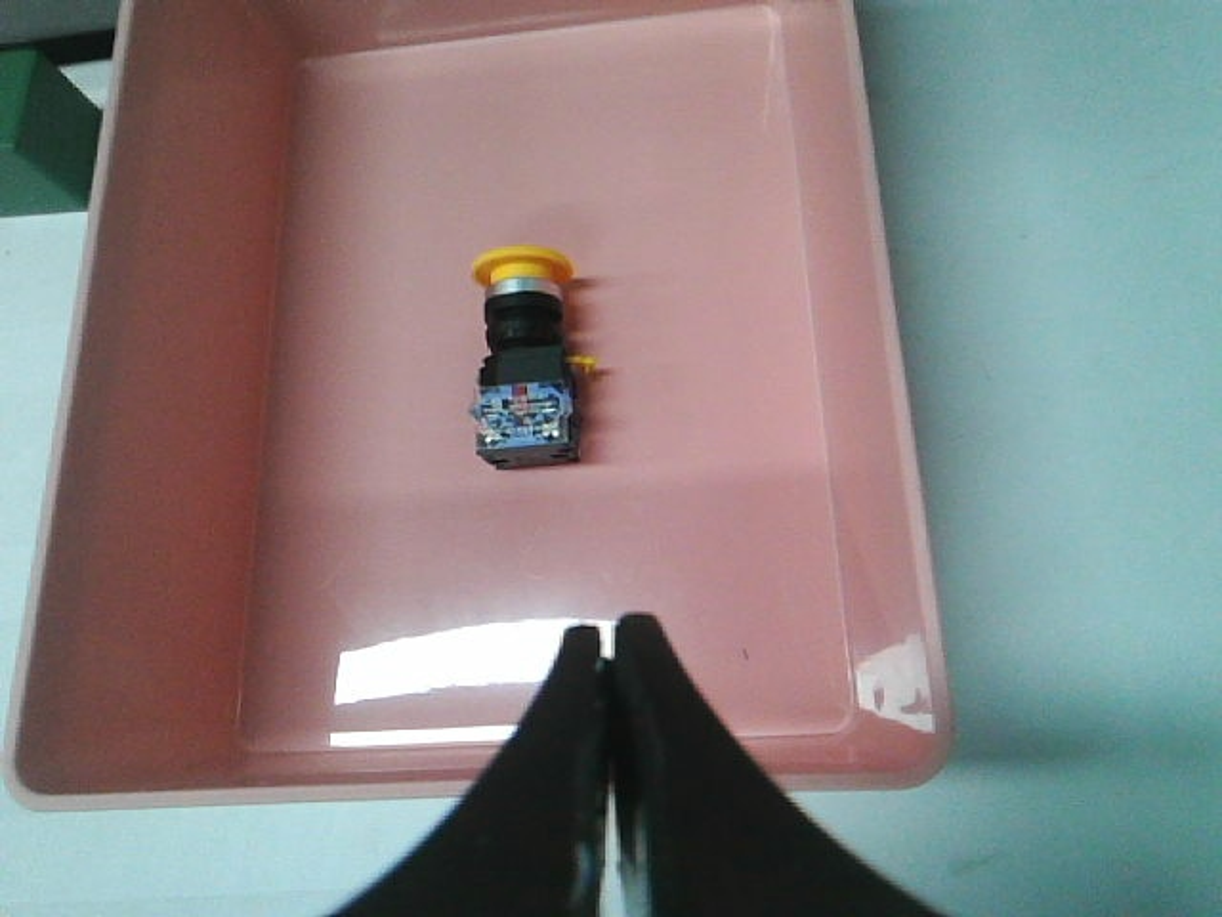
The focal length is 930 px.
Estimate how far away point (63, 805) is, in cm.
23.5
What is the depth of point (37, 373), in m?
0.385
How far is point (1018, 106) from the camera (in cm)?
37.2
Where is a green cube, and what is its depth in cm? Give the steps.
Location: (48, 123)
Edge pixels: (50, 63), (50, 211)
Span in the image = 211 - 63 = 148 px
Actual span ~ 6.0 cm
Distance from the camera = focal length * actual span / span in the image = 930 * 6.0 / 148 = 37.7 cm
